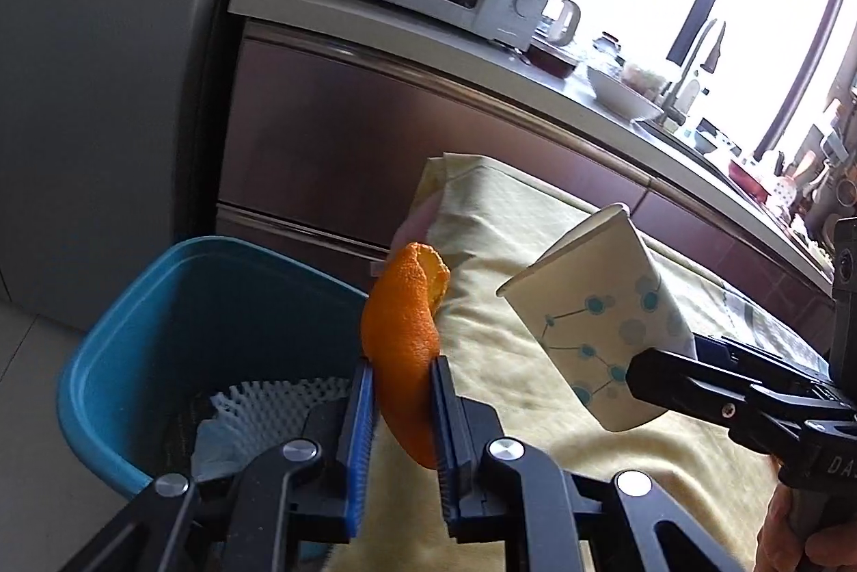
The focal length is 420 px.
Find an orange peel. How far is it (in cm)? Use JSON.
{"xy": [404, 321], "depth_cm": 12.3}
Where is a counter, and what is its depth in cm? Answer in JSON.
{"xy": [396, 20], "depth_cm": 54.7}
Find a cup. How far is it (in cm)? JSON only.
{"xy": [592, 314], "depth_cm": 13.9}
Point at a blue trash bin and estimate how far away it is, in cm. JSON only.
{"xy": [136, 314], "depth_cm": 23.7}
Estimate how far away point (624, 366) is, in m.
0.14
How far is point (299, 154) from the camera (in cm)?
63.0
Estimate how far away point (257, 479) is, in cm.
6.9
